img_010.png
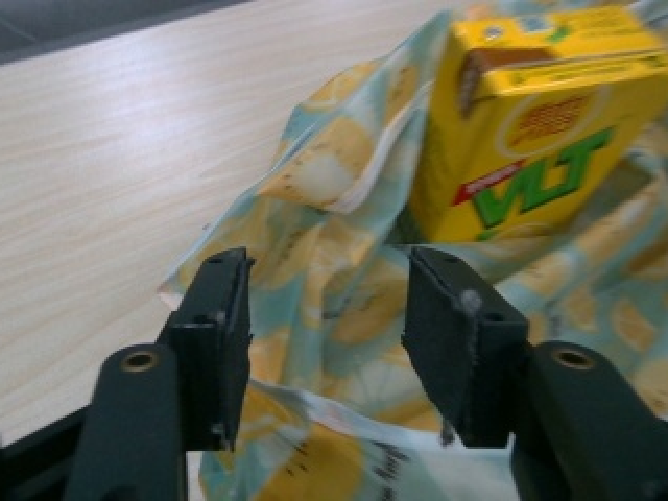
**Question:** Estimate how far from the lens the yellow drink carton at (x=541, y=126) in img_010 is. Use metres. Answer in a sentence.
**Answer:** The distance between the lens and the yellow drink carton at (x=541, y=126) in img_010 is 0.154 m.

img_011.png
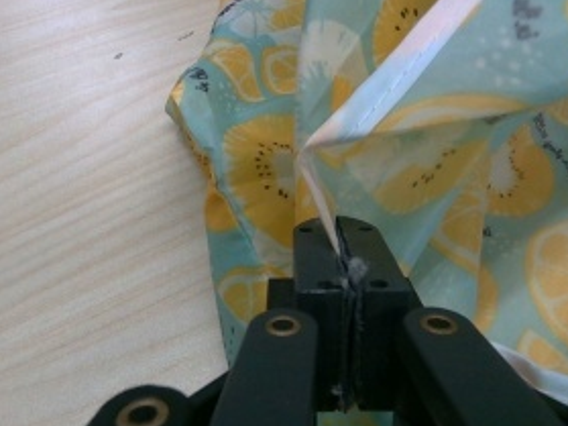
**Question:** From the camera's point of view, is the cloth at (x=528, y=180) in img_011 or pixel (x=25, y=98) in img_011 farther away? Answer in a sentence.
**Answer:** Out of pixel (x=25, y=98) in img_011 and the cloth at (x=528, y=180) in img_011, the one further from the camera is pixel (x=25, y=98) in img_011.

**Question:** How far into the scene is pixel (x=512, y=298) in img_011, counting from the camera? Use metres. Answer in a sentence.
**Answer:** Pixel (x=512, y=298) in img_011 is at a depth of 0.136 m.

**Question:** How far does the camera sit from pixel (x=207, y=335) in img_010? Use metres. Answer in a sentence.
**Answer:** The distance between the lens and pixel (x=207, y=335) in img_010 is 0.072 m.

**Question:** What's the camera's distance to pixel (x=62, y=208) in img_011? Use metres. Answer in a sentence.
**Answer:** The range from the camera to pixel (x=62, y=208) in img_011 is 0.165 m.

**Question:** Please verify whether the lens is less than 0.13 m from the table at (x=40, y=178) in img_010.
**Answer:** No

